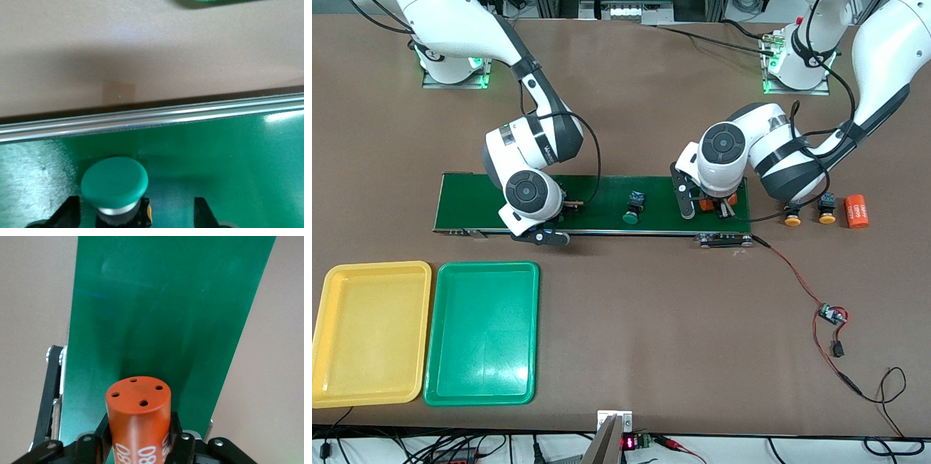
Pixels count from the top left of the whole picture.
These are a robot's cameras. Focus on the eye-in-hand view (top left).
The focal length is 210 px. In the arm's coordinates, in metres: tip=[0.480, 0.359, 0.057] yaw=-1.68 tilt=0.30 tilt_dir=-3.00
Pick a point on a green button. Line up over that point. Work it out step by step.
Green button: at (115, 186)
Where the gripper would land: (138, 203)
Error right in the picture ≈ -0.013 m
Error up in the picture ≈ 0.039 m
Picture right, in the arm's axes = (cos(yaw), sin(yaw)) = (cos(-1.68), sin(-1.68)) = (-0.109, -0.994)
Picture up, in the arm's axes = (-sin(yaw), cos(yaw)) = (0.994, -0.109)
Move = error right × picture right + error up × picture up = -0.013 × (-0.109, -0.994) + 0.039 × (0.994, -0.109) = (0.040, 0.009) m
Goal = tip + move = (0.480, 0.359) + (0.040, 0.009) = (0.520, 0.368) m
Length of the move = √(0.040² + 0.009²) = 0.041 m
Lined up before the move (within 0.02 m)? 0.041 ≥ 0.02, so no
